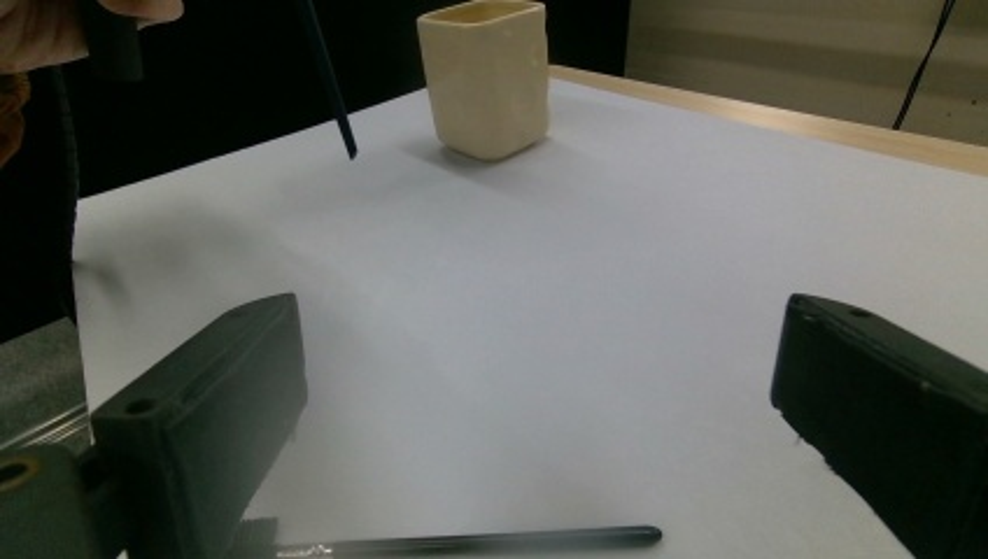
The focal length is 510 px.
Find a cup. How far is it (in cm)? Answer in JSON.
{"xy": [488, 78], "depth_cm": 38.0}
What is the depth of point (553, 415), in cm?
21.9
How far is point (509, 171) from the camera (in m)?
0.412
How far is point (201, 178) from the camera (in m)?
0.483
